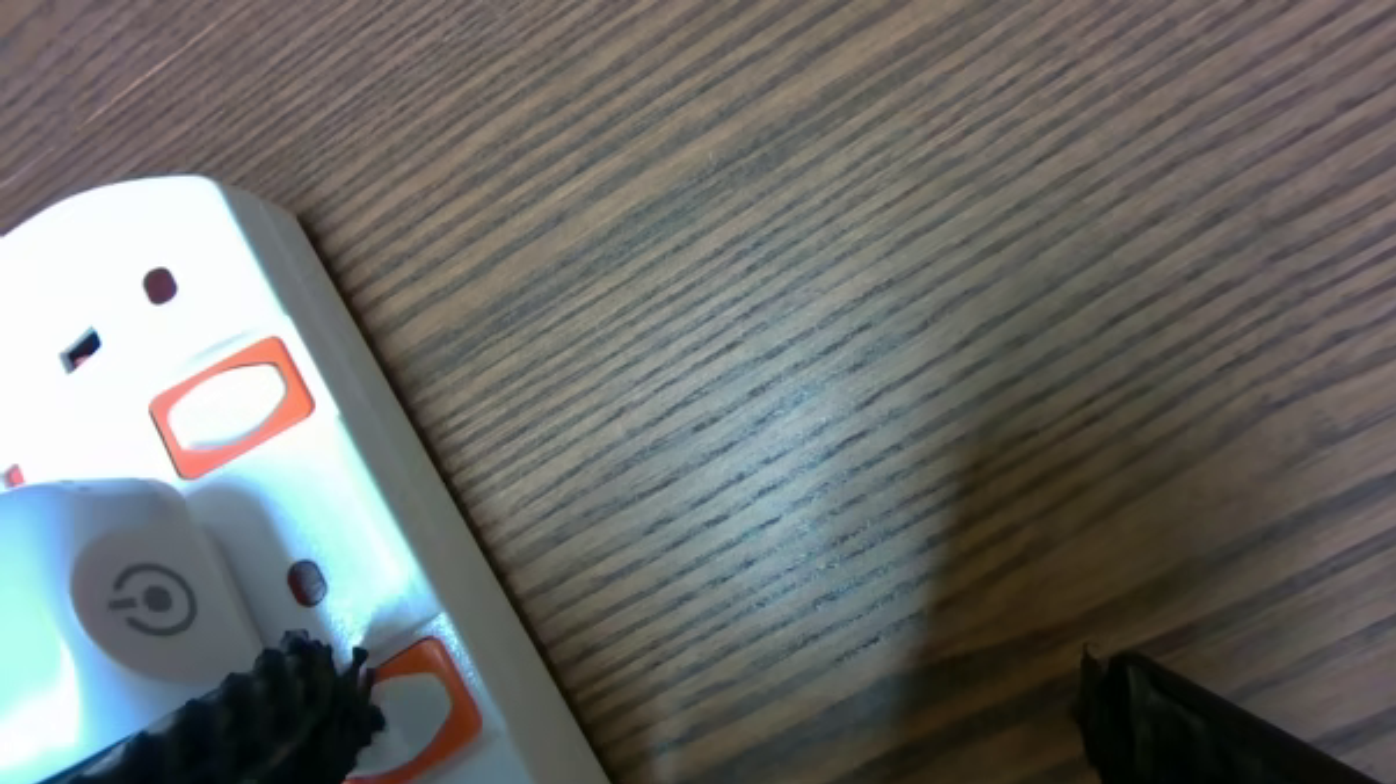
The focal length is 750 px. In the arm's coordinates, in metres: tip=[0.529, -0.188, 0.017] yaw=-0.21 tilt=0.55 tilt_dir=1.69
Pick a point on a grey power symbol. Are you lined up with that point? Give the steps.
Grey power symbol: pixel (156, 599)
Where the gripper would land: (763, 652)
Offset right in the picture: about -0.065 m
Offset up in the picture: about 0.012 m
Picture right, in the arm's axes = (cos(yaw), sin(yaw)) = (cos(-0.21), sin(-0.21)) = (0.978, -0.208)
Picture up, in the arm's axes = (-sin(yaw), cos(yaw)) = (0.208, 0.978)
Move = offset right * picture right + offset up * picture up = -0.065 * (0.978, -0.208) + 0.012 * (0.208, 0.978) = (-0.061, 0.025) m
New position = tip + move = (0.529, -0.188) + (-0.061, 0.025) = (0.468, -0.163) m
Distance to move = sqrt((-0.061)^2 + 0.025^2) = 0.066 m
Lined up (within 0.02 m)? 0.066 >= 0.02, so no
